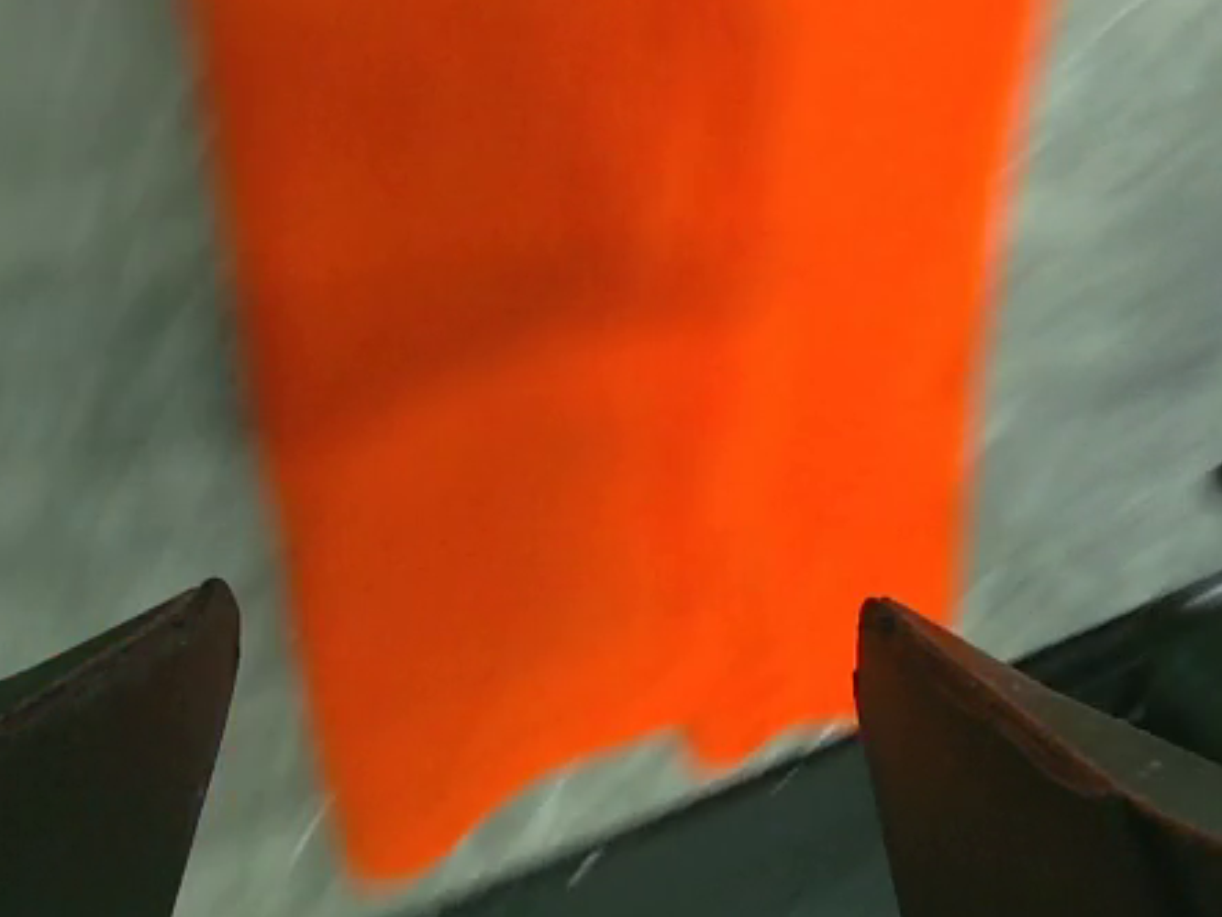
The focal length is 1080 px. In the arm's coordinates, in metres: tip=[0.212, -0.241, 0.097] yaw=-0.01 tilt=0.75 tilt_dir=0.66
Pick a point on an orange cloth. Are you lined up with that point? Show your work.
Orange cloth: pixel (617, 117)
Where the gripper would land if it went straight down: (309, 431)
Error right in the image ≈ 0.068 m
Error up in the image ≈ 0.056 m
Image right, in the arm's axes = (cos(yaw), sin(yaw)) = (cos(-0.01), sin(-0.01)) = (1.000, -0.010)
Image up, in the arm's axes = (-sin(yaw), cos(yaw)) = (0.010, 1.000)
Move = error right × image right + error up × image up = 0.068 × (1.000, -0.010) + 0.056 × (0.010, 1.000) = (0.069, 0.055) m
New position = tip + move = (0.212, -0.241) + (0.069, 0.055) = (0.281, -0.186) m
Length of the move = √(0.069² + 0.055²) = 0.088 m
Lined up (within 0.02 m)? 0.088 ≥ 0.02, so no
